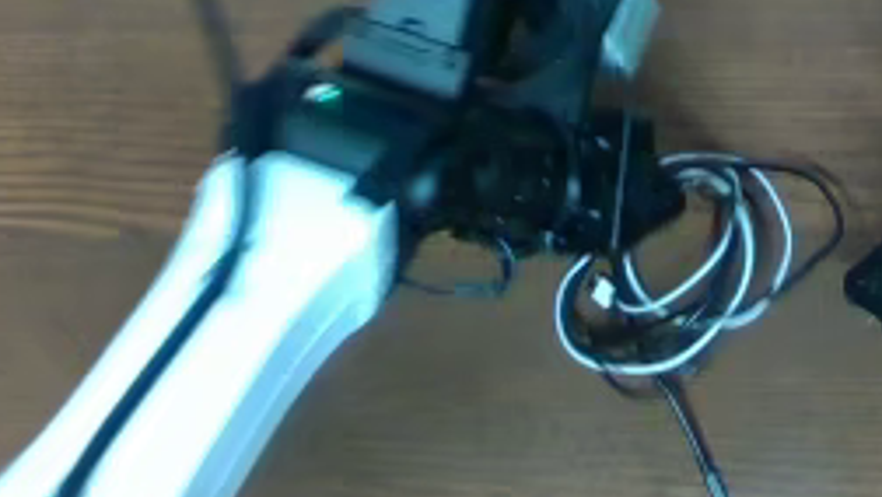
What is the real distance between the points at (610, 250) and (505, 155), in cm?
6.4
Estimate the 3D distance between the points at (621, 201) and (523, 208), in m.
0.04
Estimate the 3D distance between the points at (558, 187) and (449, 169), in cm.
11.7
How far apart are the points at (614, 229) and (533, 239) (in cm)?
4.5
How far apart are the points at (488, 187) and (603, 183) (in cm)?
6.0
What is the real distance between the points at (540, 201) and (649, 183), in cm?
10.0
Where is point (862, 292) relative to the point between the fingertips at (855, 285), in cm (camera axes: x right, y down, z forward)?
0.1, 0.4, -1.7
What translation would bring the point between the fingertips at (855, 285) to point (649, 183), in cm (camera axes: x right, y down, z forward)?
-12.0, -4.6, -10.6
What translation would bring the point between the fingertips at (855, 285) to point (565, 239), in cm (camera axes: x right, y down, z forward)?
-16.1, -1.5, -16.8
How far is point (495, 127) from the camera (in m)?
0.67
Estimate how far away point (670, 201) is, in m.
0.79
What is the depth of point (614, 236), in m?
0.70
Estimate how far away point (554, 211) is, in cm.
70.5
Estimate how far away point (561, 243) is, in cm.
71.8
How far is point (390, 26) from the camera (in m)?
0.62
